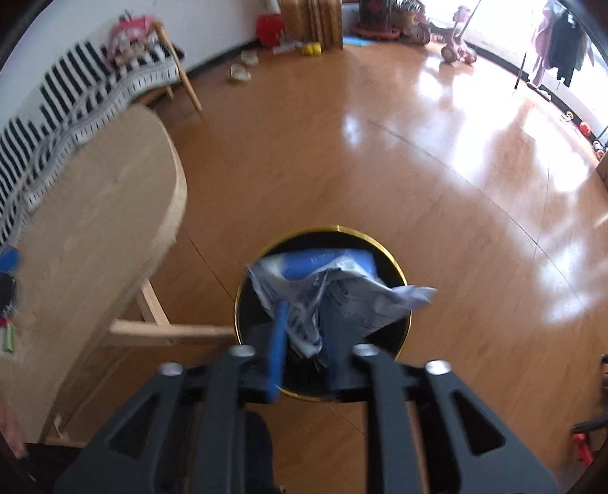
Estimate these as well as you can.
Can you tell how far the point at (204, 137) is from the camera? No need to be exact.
about 0.95 m

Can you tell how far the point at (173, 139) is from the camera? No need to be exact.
about 1.01 m

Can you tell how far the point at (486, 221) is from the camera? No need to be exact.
about 0.59 m

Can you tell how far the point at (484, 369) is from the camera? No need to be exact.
about 0.41 m

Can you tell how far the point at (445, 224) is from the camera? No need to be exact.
about 0.61 m

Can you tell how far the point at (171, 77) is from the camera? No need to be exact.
about 0.79 m

